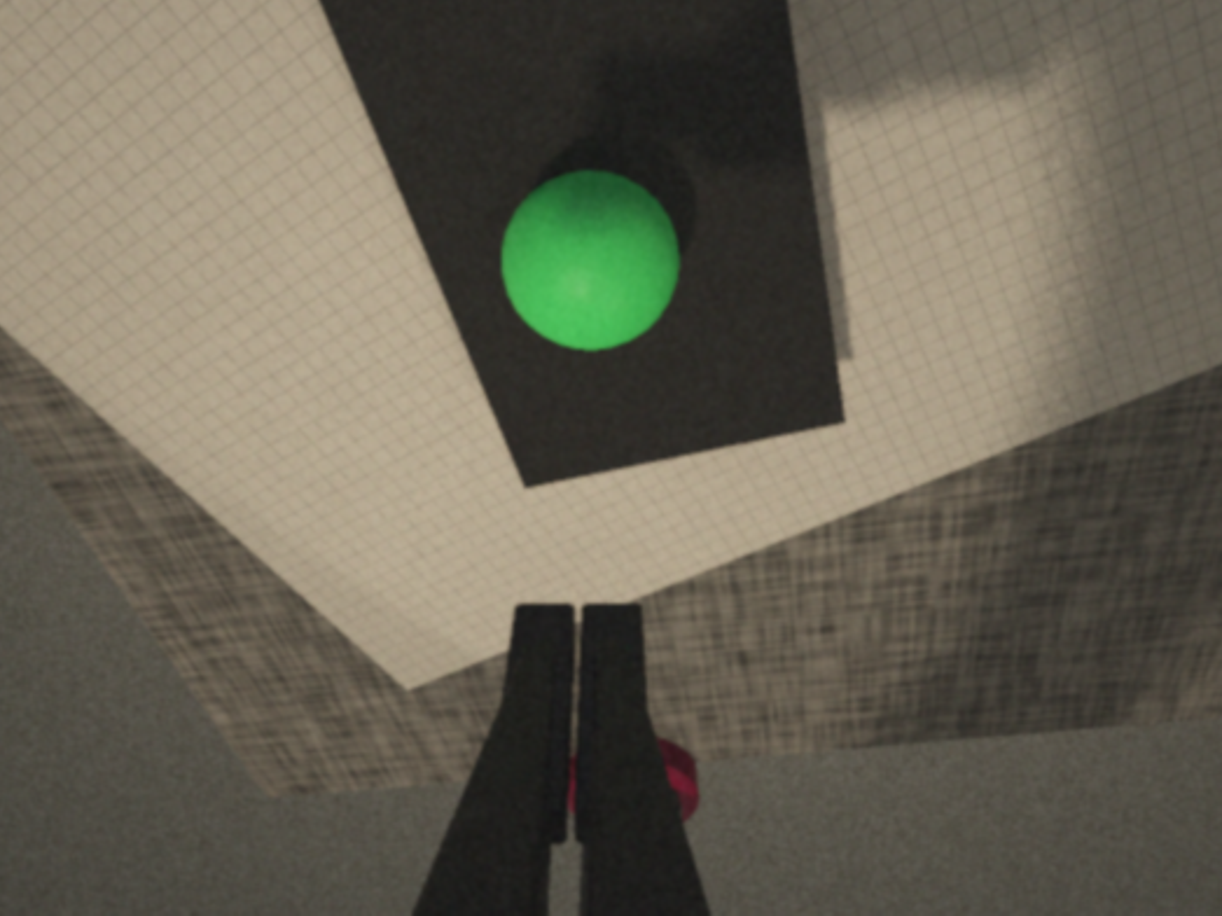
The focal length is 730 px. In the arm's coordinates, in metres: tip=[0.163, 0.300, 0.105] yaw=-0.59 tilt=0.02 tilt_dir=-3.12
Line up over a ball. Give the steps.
Ball: pixel (589, 260)
Where the gripper would land: (597, 312)
Offset right in the image ≈ -0.002 m
Offset up in the image ≈ 0.016 m
Image right, in the arm's axes = (cos(yaw), sin(yaw)) = (cos(-0.59), sin(-0.59)) = (0.831, -0.556)
Image up, in the arm's axes = (-sin(yaw), cos(yaw)) = (0.556, 0.831)
Move = offset right × image right + offset up × image up = -0.002 × (0.831, -0.556) + 0.016 × (0.556, 0.831) = (0.007, 0.014) m
Target = tip + move = (0.163, 0.300) + (0.007, 0.014) = (0.170, 0.314) m
Distance to move = √(0.007² + 0.014²) = 0.016 m
Lined up already (within 0.02 m)? 0.016 < 0.02, so yes
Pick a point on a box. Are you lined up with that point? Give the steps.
Box: pixel (608, 57)
Where the gripper would land: (597, 312)
Offset right in the image ≈ 0.003 m
Offset up in the image ≈ 0.062 m
Image right, in the arm's axes = (cos(yaw), sin(yaw)) = (cos(-0.59), sin(-0.59)) = (0.831, -0.556)
Image up, in the arm's axes = (-sin(yaw), cos(yaw)) = (0.556, 0.831)
Move = offset right × image right + offset up × image up = 0.003 × (0.831, -0.556) + 0.062 × (0.556, 0.831) = (0.037, 0.050) m
Target = tip + move = (0.163, 0.300) + (0.037, 0.050) = (0.200, 0.350) m
Distance to move = √(0.037² + 0.050²) = 0.062 m
Lined up (within 0.02 m)? 0.062 ≥ 0.02, so no
